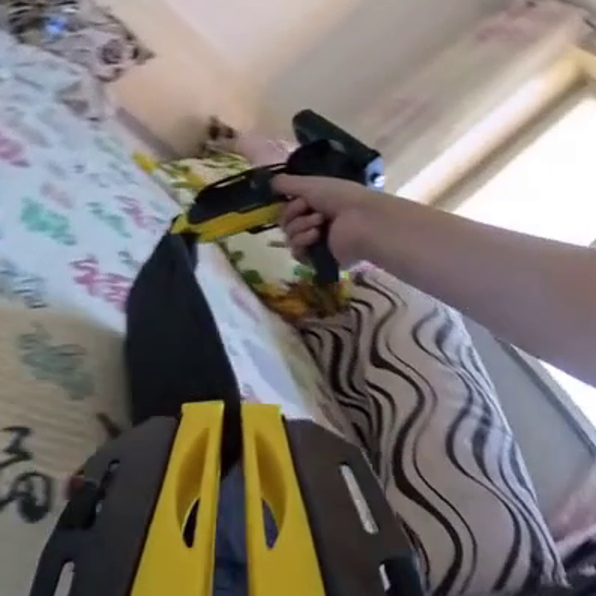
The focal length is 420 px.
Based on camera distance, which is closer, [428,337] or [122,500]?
[122,500]

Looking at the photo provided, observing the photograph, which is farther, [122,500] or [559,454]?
[559,454]

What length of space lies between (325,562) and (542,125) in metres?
2.215

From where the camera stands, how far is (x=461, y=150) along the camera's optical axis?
1775 millimetres

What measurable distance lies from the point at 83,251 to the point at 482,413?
767 millimetres

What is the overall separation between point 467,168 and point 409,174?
325 mm

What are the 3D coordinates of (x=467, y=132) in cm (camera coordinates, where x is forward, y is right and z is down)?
(171.1, 72.5, -71.8)

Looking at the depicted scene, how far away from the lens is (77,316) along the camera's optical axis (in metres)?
0.386

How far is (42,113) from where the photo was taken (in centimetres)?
88.6

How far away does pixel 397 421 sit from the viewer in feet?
2.550

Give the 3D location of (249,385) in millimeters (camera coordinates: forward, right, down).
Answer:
(624, -71, 130)

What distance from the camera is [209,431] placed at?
0.104m

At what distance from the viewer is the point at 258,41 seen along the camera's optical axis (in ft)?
6.008

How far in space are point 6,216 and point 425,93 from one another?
1.978 m

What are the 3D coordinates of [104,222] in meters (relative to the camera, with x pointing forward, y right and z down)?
(0.632, -0.302, -0.130)

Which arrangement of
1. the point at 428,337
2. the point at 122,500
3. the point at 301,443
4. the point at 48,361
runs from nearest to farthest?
the point at 122,500 < the point at 301,443 < the point at 48,361 < the point at 428,337

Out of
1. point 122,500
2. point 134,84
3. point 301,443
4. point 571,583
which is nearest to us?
point 122,500

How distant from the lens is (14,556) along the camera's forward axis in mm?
163

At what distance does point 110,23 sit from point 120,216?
117.2cm

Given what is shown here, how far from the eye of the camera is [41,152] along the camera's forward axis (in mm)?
656

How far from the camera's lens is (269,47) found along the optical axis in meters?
1.871

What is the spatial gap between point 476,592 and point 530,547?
13.1 centimetres

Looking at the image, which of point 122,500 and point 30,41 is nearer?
point 122,500
